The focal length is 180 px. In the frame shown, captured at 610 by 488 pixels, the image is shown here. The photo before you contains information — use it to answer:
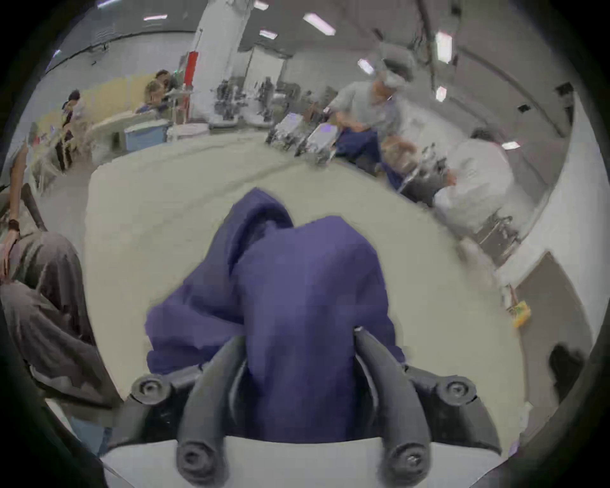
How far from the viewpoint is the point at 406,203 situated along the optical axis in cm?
83.2

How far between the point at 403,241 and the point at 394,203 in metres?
0.308

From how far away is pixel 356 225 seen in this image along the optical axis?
486 millimetres

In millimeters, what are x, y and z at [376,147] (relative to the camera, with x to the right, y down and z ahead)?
(481, -654, 1048)

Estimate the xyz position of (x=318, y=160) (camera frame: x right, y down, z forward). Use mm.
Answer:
(60, -373, 749)

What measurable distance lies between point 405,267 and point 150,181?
2.461 feet

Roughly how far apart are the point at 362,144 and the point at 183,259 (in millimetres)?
1184

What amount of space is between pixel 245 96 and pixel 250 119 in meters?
0.658

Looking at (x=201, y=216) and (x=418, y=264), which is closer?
(x=201, y=216)

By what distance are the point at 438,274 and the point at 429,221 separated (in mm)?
440

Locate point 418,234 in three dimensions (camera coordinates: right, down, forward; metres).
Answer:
(0.425, -0.037, 0.593)

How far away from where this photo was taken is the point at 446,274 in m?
0.467

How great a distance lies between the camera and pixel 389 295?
1.097 ft

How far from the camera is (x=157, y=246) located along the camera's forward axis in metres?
0.256

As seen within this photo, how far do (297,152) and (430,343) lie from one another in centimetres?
86.5

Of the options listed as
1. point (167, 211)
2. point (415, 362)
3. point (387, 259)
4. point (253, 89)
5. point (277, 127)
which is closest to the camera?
point (415, 362)

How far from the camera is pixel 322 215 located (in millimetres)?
469

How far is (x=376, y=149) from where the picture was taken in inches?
41.59

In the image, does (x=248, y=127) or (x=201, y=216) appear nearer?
(x=201, y=216)

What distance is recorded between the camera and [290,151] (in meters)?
0.826

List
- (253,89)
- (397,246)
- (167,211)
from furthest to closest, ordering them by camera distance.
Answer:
(253,89)
(397,246)
(167,211)

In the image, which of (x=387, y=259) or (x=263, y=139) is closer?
(x=387, y=259)

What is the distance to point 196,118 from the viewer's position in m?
2.828
